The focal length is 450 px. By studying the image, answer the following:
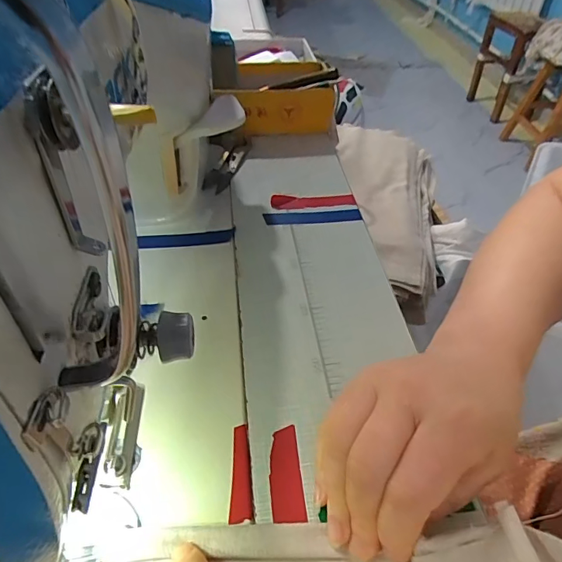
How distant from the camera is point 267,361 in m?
0.301

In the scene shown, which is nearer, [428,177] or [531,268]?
[531,268]

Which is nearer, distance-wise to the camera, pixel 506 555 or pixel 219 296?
pixel 506 555

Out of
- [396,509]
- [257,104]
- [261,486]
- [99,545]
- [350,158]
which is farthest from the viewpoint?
[350,158]

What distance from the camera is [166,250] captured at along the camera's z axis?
375 mm

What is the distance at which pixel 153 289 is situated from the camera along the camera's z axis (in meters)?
0.340

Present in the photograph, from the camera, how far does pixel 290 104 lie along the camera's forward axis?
499 millimetres

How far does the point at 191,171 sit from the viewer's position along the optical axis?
377 millimetres

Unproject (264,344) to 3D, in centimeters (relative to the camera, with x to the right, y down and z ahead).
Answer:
(-1.2, 4.5, 31.1)

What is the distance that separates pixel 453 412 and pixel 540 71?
2.112 metres

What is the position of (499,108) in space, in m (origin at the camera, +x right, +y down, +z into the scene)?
(1.038, -0.819, 2.124)

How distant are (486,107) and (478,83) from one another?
15.5cm

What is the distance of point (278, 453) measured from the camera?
0.255 metres

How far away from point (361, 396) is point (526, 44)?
2226 millimetres

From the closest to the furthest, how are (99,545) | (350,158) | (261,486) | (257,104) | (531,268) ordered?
(99,545) → (261,486) → (531,268) → (257,104) → (350,158)

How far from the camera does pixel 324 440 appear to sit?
229 mm

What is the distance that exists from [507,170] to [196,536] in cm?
202.4

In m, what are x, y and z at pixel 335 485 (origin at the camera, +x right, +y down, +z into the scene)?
(0.026, 0.100, 0.218)

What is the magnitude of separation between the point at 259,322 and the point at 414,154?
0.616 meters

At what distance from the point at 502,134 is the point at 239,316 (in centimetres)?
216.2

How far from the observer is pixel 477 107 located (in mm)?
2289

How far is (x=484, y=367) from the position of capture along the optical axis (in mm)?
234
